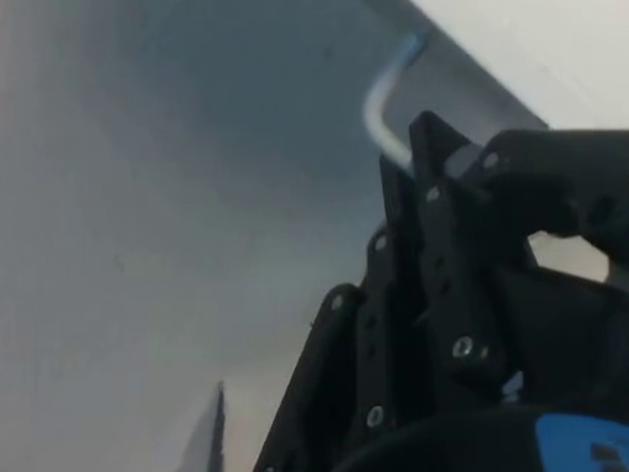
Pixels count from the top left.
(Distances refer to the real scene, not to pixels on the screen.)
Between the point at (194, 349) and the point at (261, 419), the distance is 6 cm.
Of the point at (261, 419) and the point at (40, 5), the one nearer the lens is the point at (40, 5).
In this image, the depth of the point at (204, 439) is roughly 57 cm.
